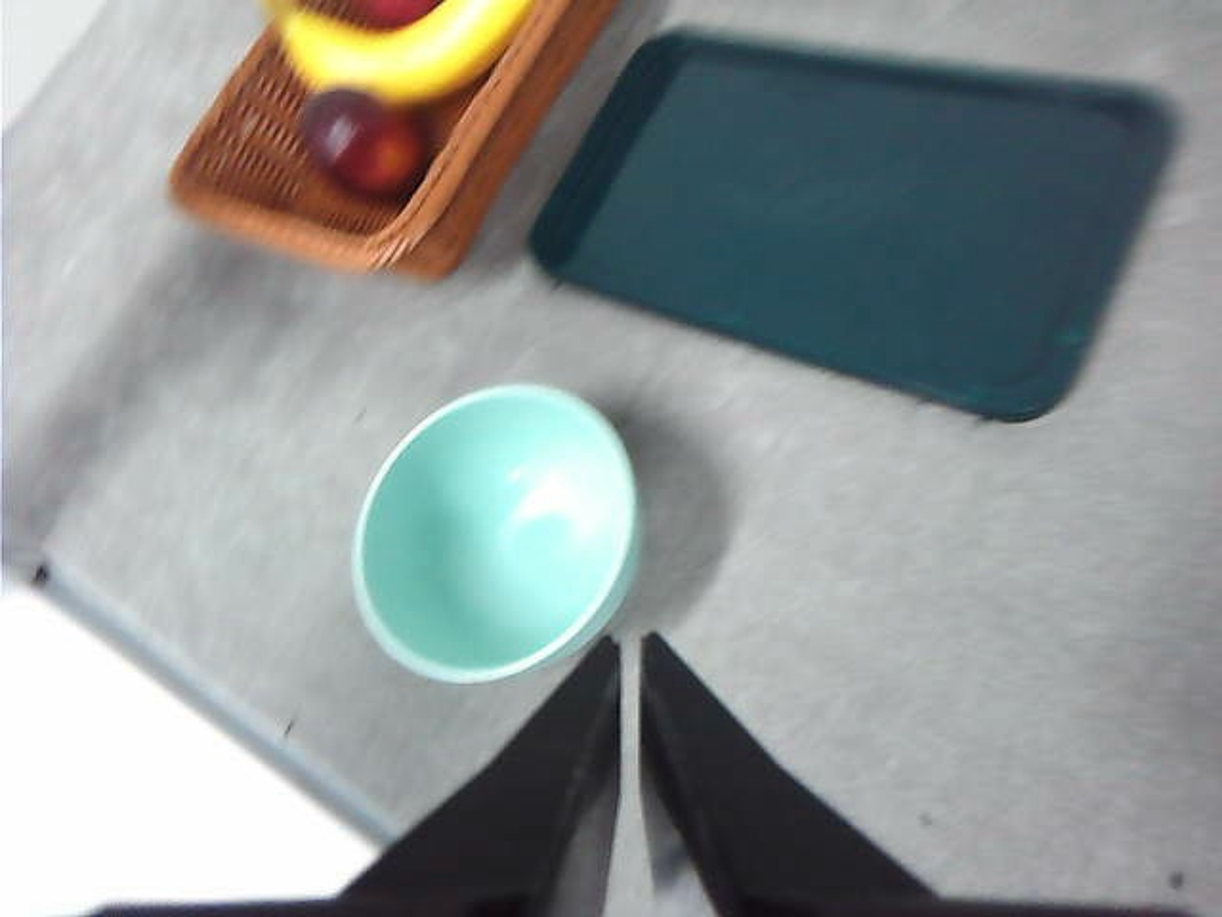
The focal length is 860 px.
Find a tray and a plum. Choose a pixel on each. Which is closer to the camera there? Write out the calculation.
Tray: at (858, 211), depth ≈ 39.1 cm
Plum: at (363, 138), depth ≈ 44.0 cm
Compare the depths: 39.1 < 44.0
Closer to the camera: tray
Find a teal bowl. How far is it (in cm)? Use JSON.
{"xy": [497, 528], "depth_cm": 38.7}
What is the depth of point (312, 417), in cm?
46.0
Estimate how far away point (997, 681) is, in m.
0.304
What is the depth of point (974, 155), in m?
0.382
